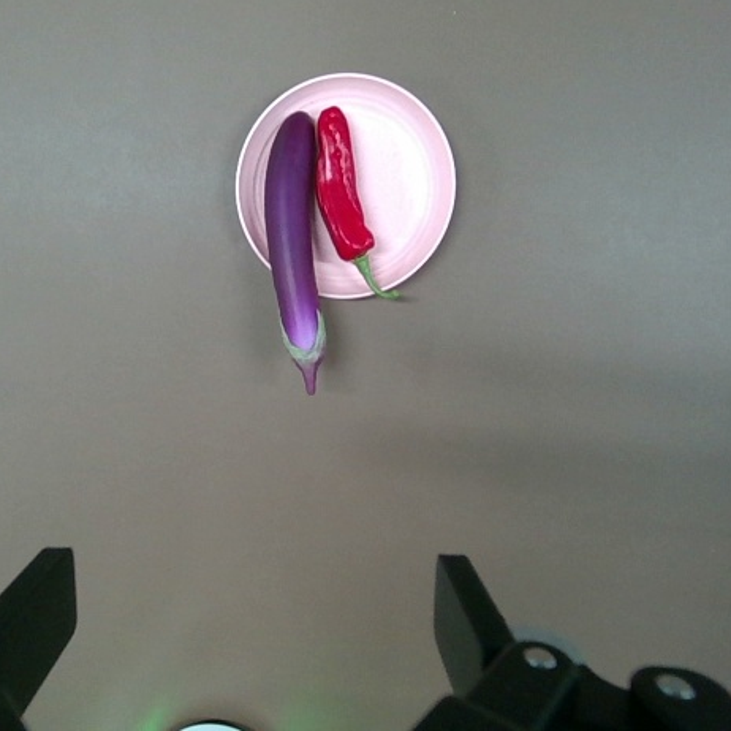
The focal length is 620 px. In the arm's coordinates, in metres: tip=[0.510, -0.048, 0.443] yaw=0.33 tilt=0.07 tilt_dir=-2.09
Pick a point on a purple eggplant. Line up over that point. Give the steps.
Purple eggplant: pixel (295, 146)
Where the gripper would land: (304, 372)
Gap right in the picture ~ -0.006 m
Gap up in the picture ~ 0.195 m
Picture right, in the arm's axes = (cos(yaw), sin(yaw)) = (cos(0.33), sin(0.33)) = (0.946, 0.324)
Picture up, in the arm's axes = (-sin(yaw), cos(yaw)) = (-0.324, 0.946)
Move = gap right * picture right + gap up * picture up = -0.006 * (0.946, 0.324) + 0.195 * (-0.324, 0.946) = (-0.069, 0.183) m
New position = tip + move = (0.510, -0.048) + (-0.069, 0.183) = (0.441, 0.135) m
Length of the move = sqrt((-0.069)**2 + 0.183**2) = 0.196 m
Lined up already (within 0.02 m)? 0.196 >= 0.02, so no
